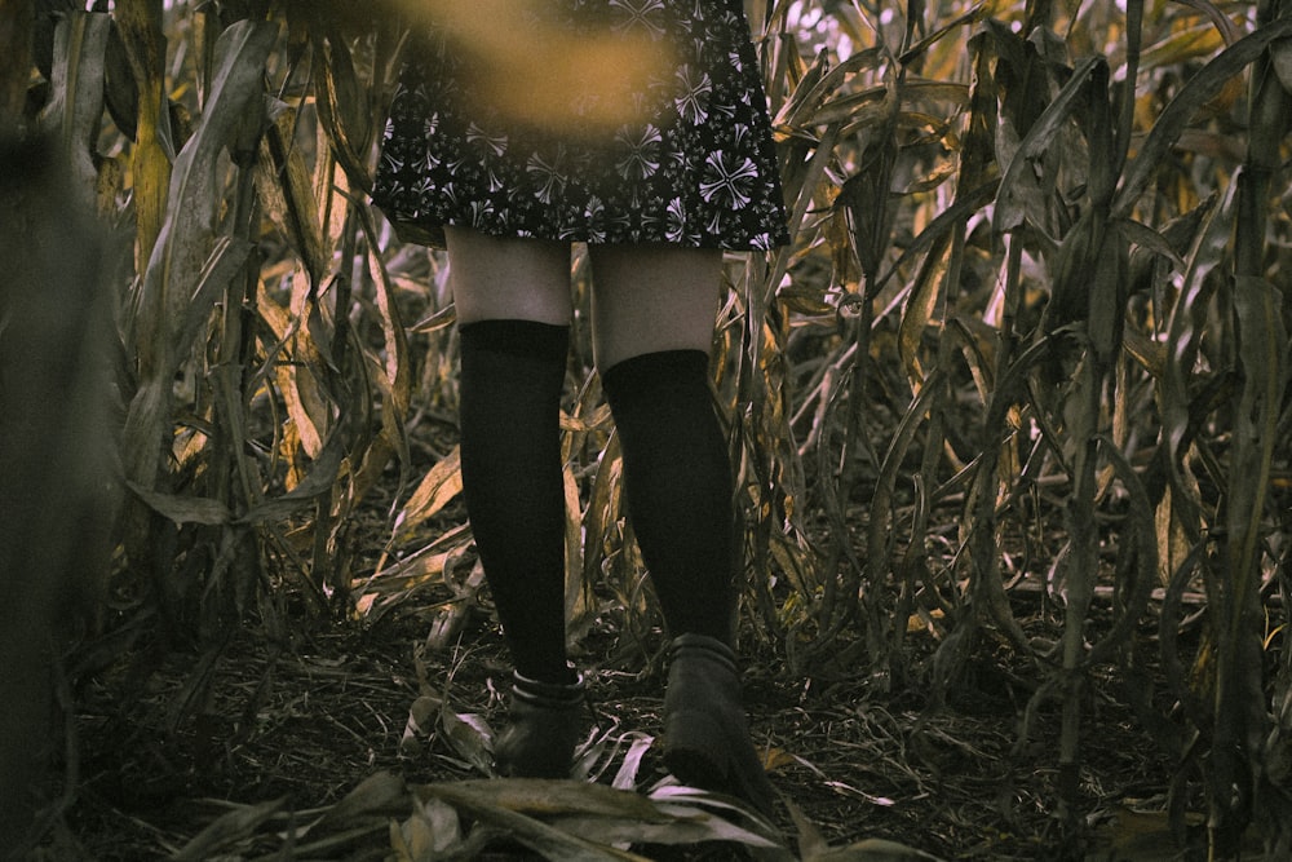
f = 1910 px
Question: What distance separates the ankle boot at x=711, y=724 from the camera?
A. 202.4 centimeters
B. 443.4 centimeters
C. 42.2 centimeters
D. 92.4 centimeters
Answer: A. 202.4 centimeters

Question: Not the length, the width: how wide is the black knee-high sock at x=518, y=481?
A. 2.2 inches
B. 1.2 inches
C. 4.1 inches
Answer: C. 4.1 inches

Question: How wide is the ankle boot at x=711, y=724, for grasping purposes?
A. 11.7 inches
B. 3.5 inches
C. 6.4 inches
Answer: B. 3.5 inches

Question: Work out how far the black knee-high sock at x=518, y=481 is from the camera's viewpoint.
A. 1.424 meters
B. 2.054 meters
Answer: B. 2.054 meters

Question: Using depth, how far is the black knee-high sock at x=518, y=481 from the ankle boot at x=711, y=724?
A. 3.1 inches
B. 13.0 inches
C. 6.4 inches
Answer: B. 13.0 inches

